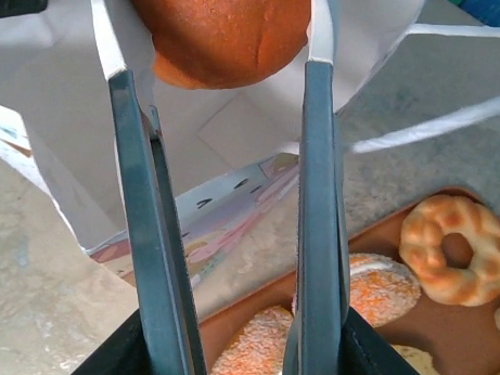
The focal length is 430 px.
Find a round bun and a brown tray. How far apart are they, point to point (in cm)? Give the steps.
Round bun: pixel (444, 215), depth: about 40.1 cm
Brown tray: pixel (462, 339), depth: about 39.1 cm
Gap in the image plane: about 11.6 cm
Depth gap = 40.1 - 39.1 = 1.0 cm
Distance = sqrt(gap in the image plane^2 + depth gap^2) = sqrt(11.6^2 + 1.0^2) = 11.6 cm
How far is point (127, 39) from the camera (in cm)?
12.2
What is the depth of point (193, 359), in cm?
8.0
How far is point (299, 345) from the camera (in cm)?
7.8
